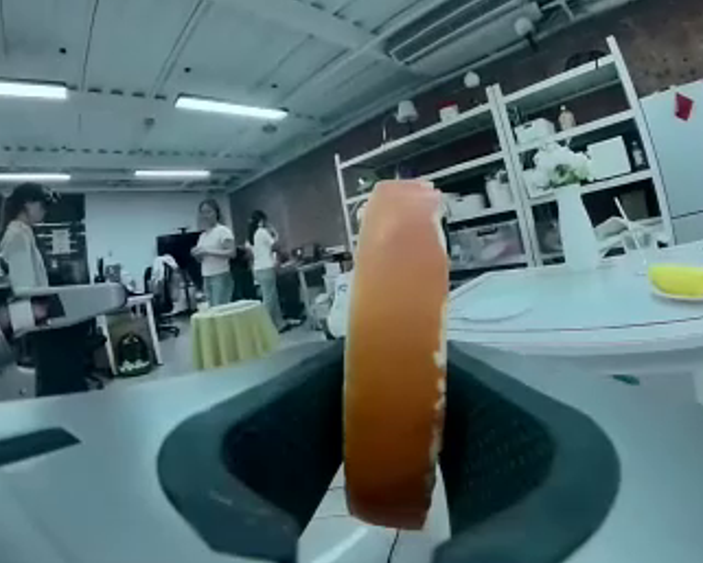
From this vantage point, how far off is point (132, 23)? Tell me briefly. Maybe 187 cm.
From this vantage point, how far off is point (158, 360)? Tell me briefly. Maybe 354 cm.
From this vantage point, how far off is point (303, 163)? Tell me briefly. Maybe 507 cm.
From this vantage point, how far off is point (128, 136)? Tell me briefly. Maybe 398 cm.
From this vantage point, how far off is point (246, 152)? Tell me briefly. Maybe 525 cm.
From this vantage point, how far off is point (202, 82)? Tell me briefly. Maybe 298 cm.
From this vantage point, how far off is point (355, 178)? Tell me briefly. Roughly 398 cm.
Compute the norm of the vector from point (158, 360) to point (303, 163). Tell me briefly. ~344 cm
